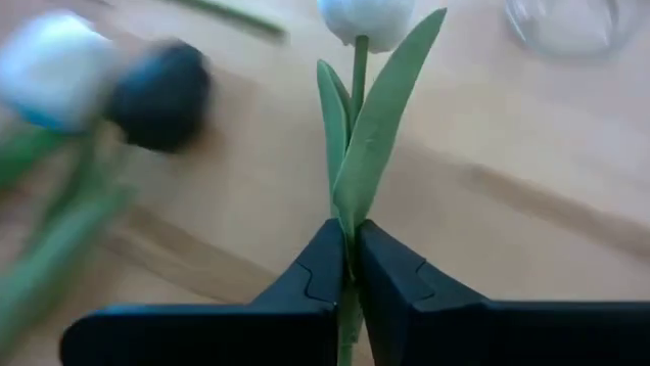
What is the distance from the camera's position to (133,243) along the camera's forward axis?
13.6 centimetres

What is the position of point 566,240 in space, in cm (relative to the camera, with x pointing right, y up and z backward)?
(9.5, -2.3, -13.1)

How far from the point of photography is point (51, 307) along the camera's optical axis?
129 millimetres

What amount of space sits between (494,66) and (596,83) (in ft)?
0.15

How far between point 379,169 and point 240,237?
0.07 m

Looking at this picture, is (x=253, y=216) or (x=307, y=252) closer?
(x=307, y=252)

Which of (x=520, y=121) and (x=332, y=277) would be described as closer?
(x=332, y=277)

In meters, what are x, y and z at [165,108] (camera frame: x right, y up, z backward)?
(-0.060, 0.028, -0.123)

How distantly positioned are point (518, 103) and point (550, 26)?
4.2 centimetres

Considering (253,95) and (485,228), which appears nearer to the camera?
(485,228)

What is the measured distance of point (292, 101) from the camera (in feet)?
0.51

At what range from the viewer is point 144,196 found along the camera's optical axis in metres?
0.14

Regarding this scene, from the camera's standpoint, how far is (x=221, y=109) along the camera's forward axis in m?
0.15

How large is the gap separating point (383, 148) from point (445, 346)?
0.07 metres

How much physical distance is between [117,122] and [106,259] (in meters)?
0.06

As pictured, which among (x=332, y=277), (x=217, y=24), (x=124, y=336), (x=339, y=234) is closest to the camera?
(x=124, y=336)

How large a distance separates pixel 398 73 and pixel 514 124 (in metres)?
0.08

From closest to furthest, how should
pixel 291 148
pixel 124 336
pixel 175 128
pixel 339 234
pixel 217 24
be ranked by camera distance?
pixel 124 336
pixel 339 234
pixel 175 128
pixel 291 148
pixel 217 24

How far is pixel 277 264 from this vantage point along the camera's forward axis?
0.13 meters

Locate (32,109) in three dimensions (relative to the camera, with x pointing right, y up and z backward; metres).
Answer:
(-0.112, 0.028, -0.125)

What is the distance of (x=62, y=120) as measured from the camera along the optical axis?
0.13 m

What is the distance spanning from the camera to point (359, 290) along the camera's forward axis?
95mm

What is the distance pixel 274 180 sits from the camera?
14.3 centimetres
